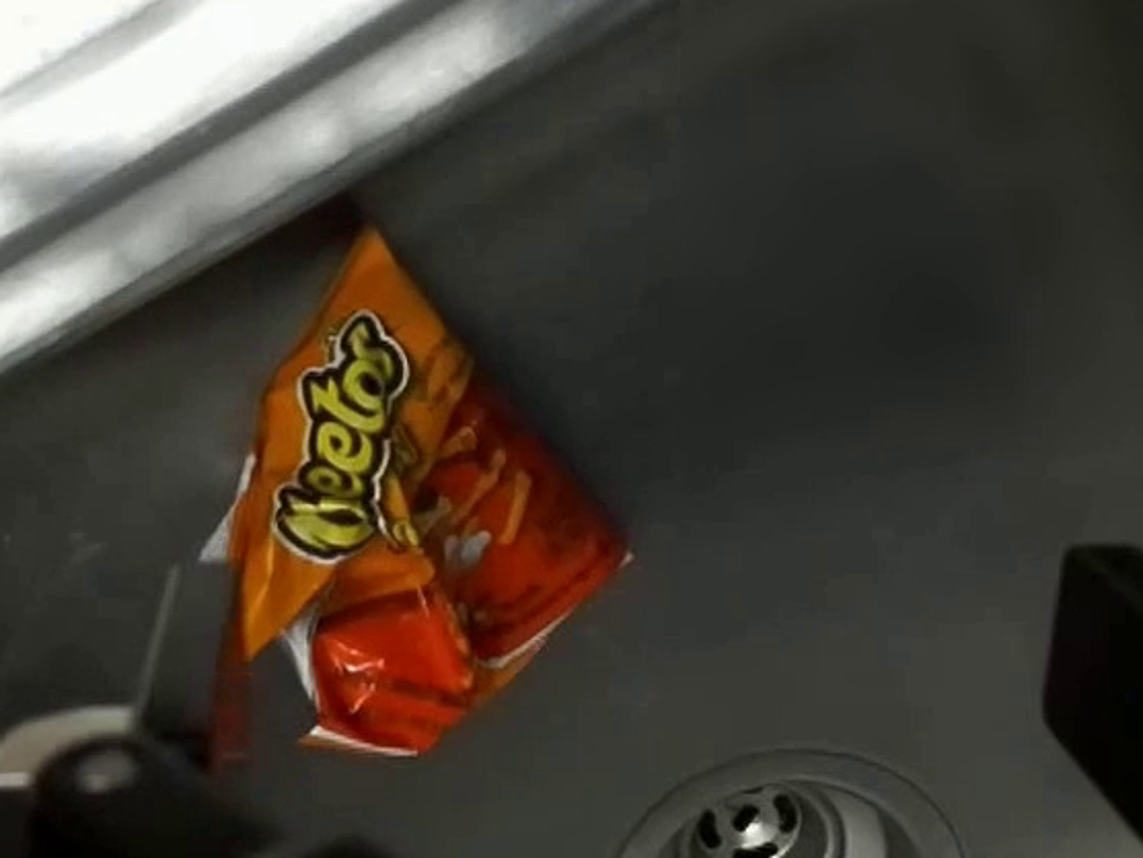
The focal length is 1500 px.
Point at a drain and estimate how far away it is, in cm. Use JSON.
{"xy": [794, 846], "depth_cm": 47.2}
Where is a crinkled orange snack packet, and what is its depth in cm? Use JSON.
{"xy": [428, 544], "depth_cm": 38.4}
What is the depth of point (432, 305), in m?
0.399
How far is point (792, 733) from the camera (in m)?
0.450
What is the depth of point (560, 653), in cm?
43.6
